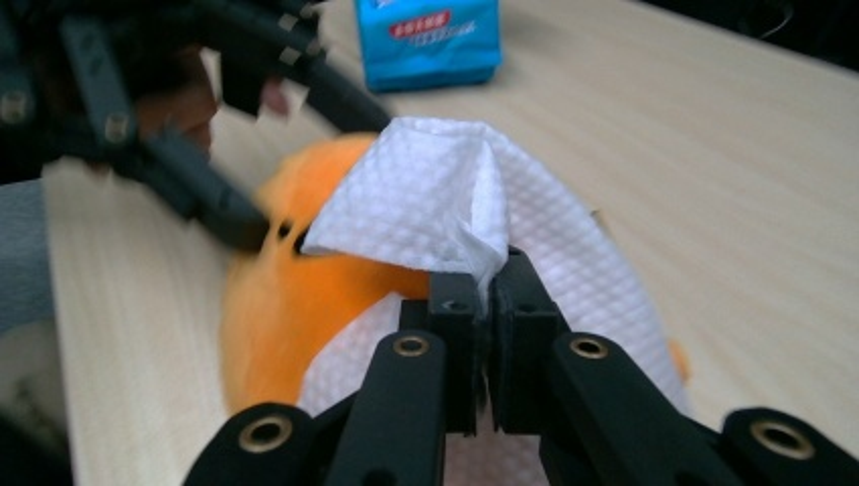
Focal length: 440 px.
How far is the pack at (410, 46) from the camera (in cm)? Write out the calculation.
Physical span ≈ 11.2 cm
Endpoints: (359, 46), (501, 46)
Span in the image = 501 − 359 = 142 px
Depth = focal length × physical span / span in the image = 440 × 11.2 / 142 = 34.7 cm
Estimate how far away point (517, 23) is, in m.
0.468
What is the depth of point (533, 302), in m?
0.075
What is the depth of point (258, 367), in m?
0.107
